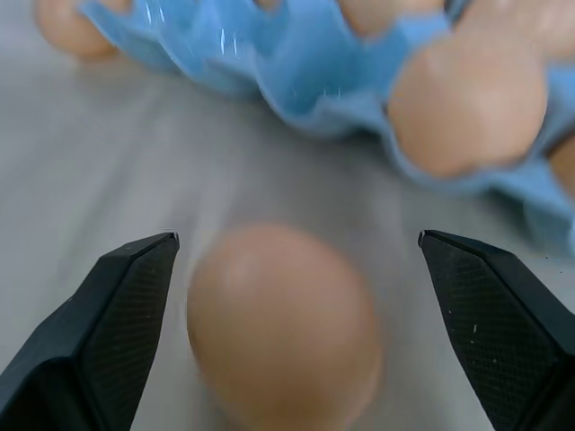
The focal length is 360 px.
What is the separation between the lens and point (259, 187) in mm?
146

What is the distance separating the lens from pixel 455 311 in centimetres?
8.4

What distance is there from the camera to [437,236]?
9.6cm

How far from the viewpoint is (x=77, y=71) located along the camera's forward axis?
0.651 feet

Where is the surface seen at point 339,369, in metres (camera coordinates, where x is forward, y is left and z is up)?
(0.077, -0.013, -0.034)

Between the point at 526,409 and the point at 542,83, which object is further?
the point at 542,83

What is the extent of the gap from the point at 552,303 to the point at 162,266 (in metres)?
0.082

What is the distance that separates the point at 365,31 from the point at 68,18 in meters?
0.137

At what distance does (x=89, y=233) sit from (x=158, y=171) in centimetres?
3.8

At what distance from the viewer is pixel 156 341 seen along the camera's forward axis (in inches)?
3.16

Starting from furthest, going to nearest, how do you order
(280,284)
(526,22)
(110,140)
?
(110,140), (526,22), (280,284)

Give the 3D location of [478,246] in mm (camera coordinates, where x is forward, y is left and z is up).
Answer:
(81, -45, -7)

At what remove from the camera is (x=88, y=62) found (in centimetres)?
20.3

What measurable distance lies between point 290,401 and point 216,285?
0.030 metres

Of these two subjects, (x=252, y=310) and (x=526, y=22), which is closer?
(x=252, y=310)

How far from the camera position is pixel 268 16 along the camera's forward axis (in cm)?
14.8

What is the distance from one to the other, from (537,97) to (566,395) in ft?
0.233

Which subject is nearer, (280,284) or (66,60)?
(280,284)

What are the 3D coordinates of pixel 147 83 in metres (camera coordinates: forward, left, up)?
(0.189, 0.072, 0.071)

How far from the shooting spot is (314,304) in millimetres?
82

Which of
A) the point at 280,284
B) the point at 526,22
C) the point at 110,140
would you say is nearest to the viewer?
the point at 280,284

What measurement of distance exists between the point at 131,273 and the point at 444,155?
0.272 feet

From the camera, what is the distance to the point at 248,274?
3.35 inches
